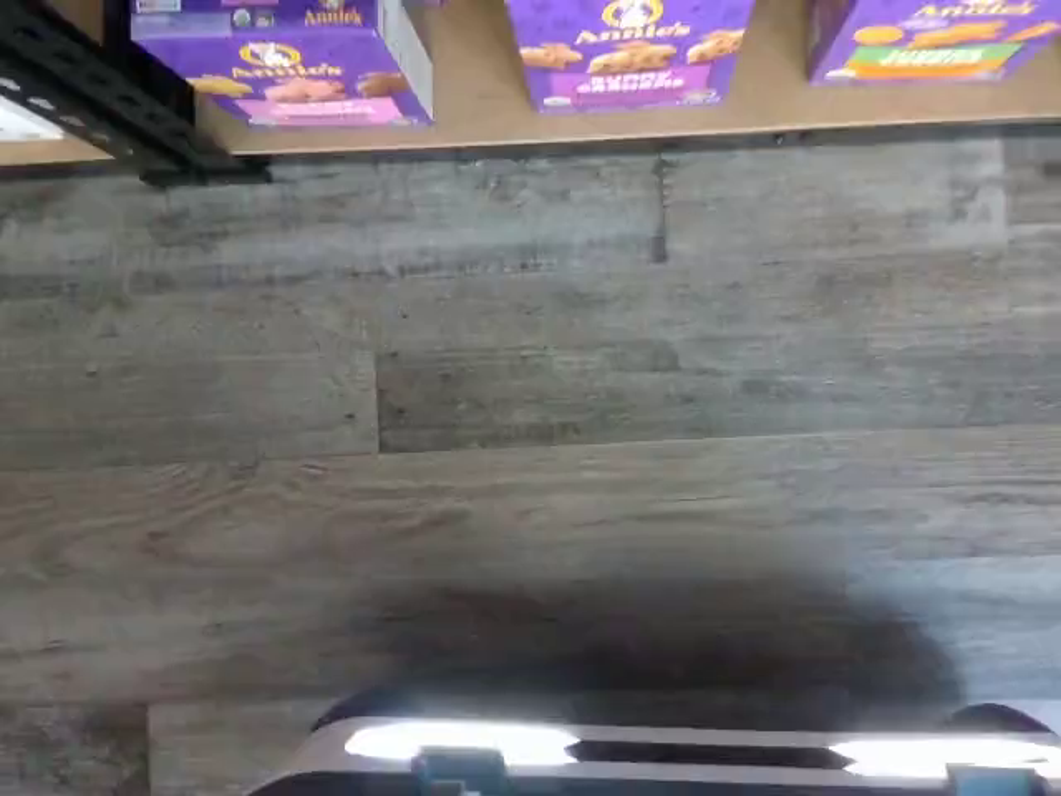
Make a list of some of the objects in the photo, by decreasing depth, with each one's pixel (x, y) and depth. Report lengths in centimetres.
1. purple snack box: [852, 40], 64.0 cm
2. purple snack box: [576, 55], 62.6 cm
3. purple snack box: [317, 63], 59.5 cm

